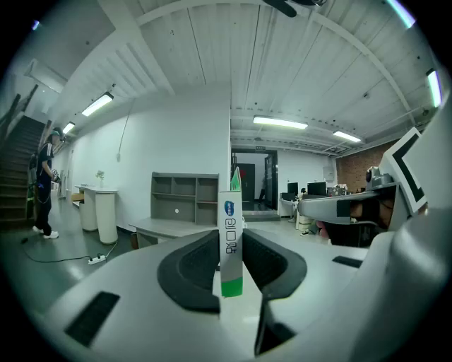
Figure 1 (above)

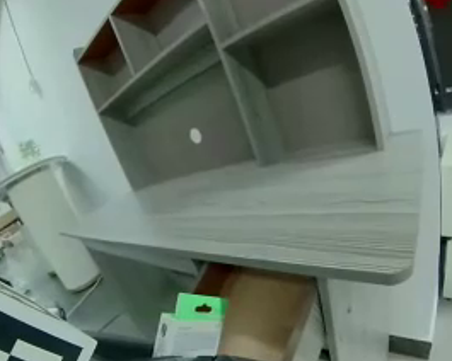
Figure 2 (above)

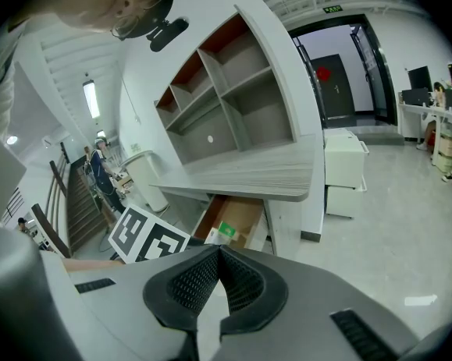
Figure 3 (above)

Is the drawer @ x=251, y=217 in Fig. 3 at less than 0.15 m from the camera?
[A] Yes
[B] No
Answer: B
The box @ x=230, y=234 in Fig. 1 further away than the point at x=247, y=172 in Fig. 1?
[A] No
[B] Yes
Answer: A
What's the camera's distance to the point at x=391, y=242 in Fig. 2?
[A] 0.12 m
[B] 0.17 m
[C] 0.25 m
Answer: B
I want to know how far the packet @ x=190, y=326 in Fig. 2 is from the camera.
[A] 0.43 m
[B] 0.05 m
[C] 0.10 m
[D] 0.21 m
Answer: D
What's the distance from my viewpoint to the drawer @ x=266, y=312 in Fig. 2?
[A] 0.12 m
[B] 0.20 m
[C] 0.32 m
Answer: C
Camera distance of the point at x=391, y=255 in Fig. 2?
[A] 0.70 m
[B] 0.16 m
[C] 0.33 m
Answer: B
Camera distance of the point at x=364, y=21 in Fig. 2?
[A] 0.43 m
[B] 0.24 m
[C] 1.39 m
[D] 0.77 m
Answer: A
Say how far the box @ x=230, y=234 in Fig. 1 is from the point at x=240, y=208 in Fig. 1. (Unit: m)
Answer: 0.03 m.
